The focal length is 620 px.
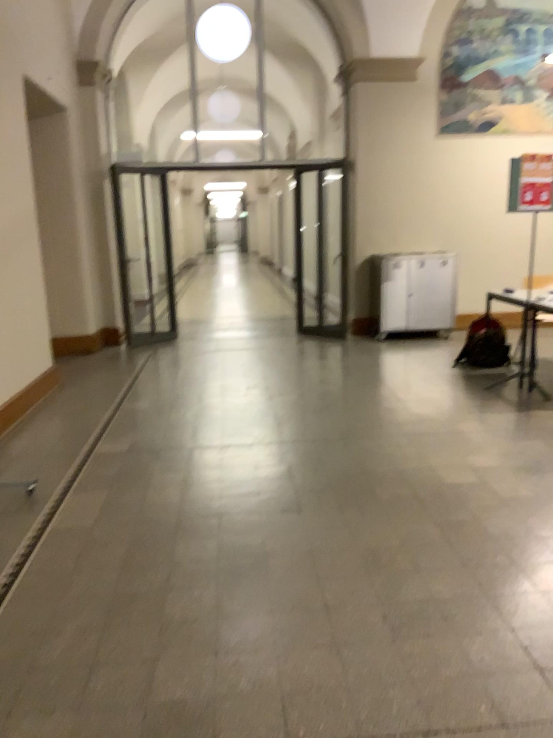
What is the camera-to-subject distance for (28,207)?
479 centimetres

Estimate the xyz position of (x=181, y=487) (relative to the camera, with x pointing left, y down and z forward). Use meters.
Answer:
(0.51, 0.69, 3.36)

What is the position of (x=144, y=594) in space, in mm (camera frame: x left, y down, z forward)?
(506, 897, 2379)

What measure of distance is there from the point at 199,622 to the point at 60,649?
18.4 inches

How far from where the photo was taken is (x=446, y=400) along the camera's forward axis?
4.77 m

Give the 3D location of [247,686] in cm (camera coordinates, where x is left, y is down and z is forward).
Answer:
(8, 99, 188)

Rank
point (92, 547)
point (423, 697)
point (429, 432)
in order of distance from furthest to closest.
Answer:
point (429, 432)
point (92, 547)
point (423, 697)

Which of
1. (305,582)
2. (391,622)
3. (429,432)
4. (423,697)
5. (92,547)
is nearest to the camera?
(423,697)

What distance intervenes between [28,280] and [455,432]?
3.35m

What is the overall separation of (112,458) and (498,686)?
8.54ft

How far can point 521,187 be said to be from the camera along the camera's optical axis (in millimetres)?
4719

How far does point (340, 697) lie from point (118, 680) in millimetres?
689

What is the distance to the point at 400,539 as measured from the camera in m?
2.74

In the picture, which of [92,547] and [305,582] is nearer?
[305,582]

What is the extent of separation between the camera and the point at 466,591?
2336 millimetres

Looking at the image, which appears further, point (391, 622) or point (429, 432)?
point (429, 432)

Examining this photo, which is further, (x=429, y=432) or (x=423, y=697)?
(x=429, y=432)

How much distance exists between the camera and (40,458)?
3850mm

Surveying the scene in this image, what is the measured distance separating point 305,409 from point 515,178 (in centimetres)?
238

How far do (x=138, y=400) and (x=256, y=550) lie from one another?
2567 millimetres

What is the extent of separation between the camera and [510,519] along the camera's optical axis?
2.89 metres

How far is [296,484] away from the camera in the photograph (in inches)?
132

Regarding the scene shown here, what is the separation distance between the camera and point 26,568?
2.59 m
